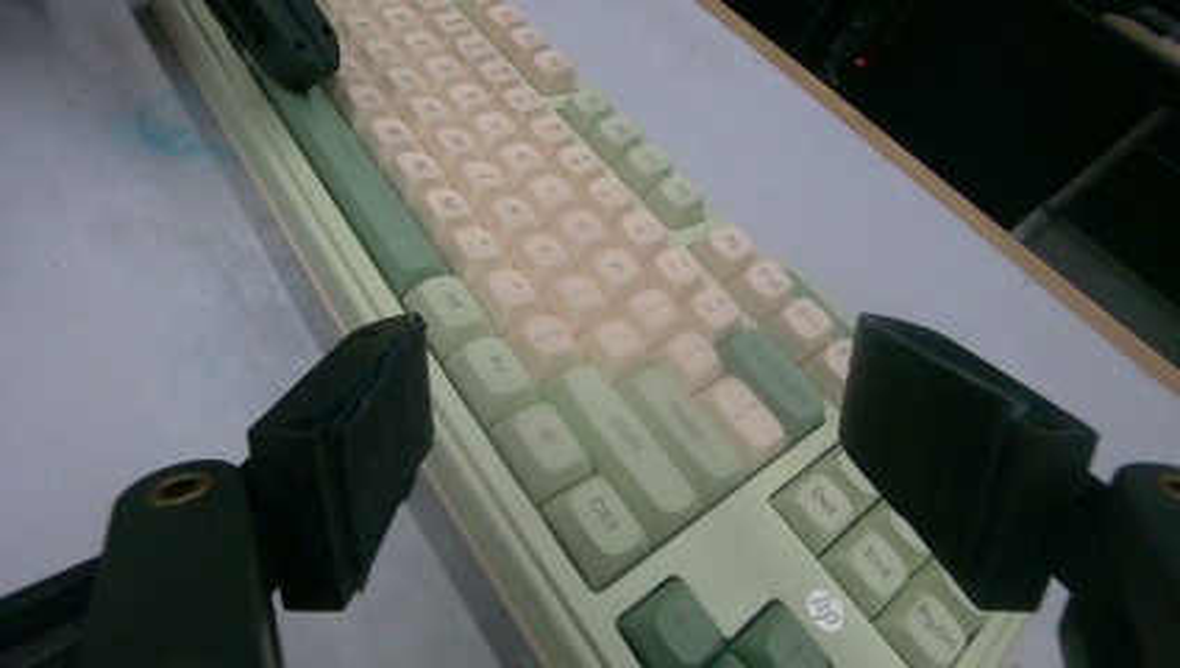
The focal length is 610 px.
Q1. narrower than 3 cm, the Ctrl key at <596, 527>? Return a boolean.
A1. true

